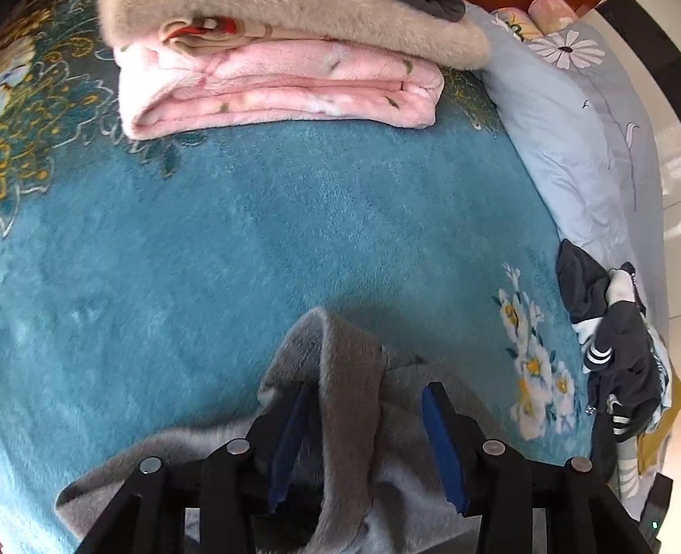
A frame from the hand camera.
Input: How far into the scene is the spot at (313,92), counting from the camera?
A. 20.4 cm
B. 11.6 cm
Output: A
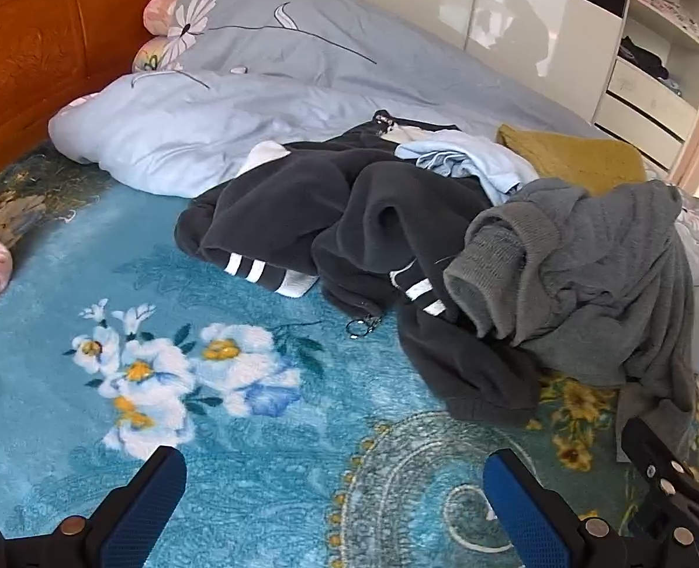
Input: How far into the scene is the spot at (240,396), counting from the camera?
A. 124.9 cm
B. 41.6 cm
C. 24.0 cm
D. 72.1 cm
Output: C
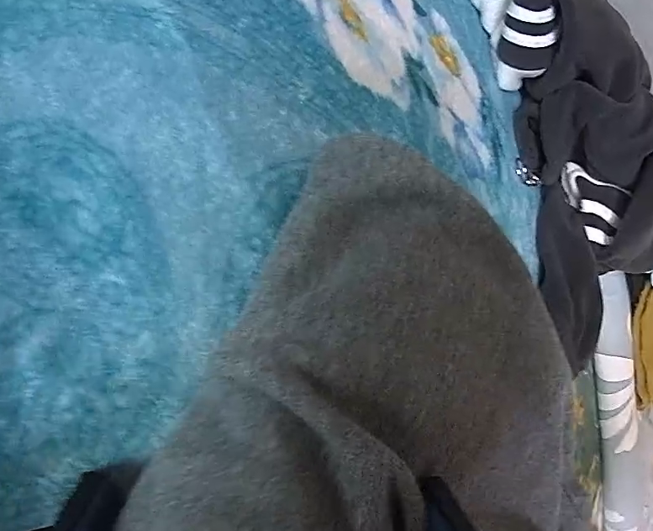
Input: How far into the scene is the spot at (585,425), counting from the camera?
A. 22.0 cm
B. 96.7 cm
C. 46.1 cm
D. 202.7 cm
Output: C
